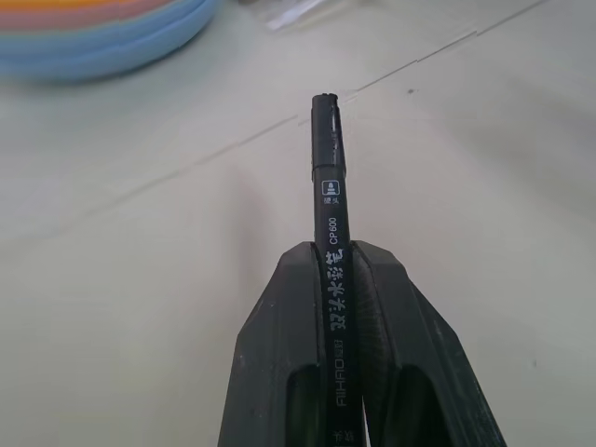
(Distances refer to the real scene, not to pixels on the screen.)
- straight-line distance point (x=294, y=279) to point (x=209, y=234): 4 inches.
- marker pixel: (x=330, y=233)
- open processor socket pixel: No open processor socket in view.
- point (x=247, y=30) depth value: 10 inches.
